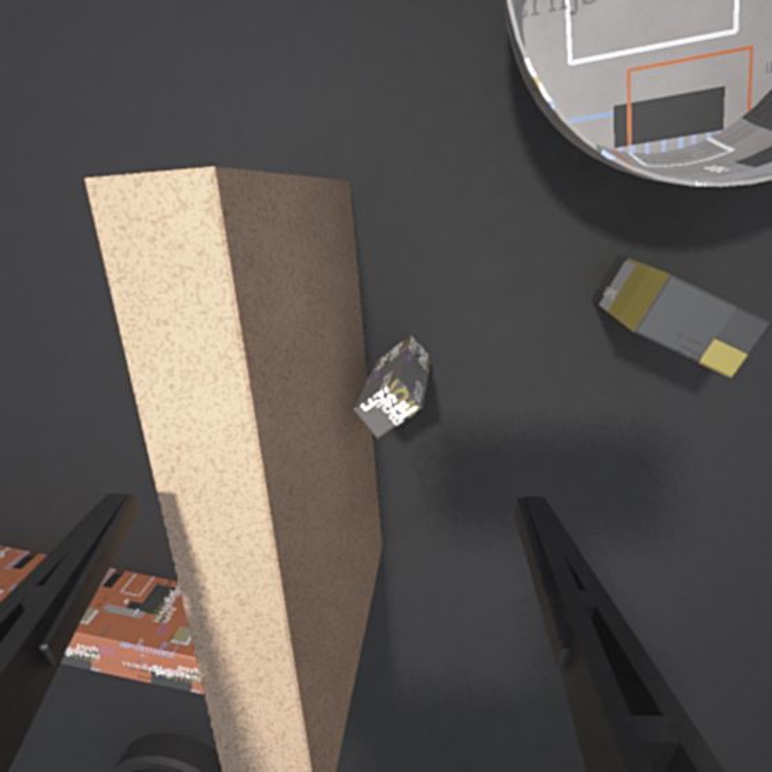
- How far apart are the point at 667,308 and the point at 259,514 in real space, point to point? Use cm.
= 15
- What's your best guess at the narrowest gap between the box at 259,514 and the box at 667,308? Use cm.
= 11
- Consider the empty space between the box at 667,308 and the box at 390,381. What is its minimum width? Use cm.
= 8
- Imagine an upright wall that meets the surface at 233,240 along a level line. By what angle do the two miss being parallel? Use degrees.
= 0
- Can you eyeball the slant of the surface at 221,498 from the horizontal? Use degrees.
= 0
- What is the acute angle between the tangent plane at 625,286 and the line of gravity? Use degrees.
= 0
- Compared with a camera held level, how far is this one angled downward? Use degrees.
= 70
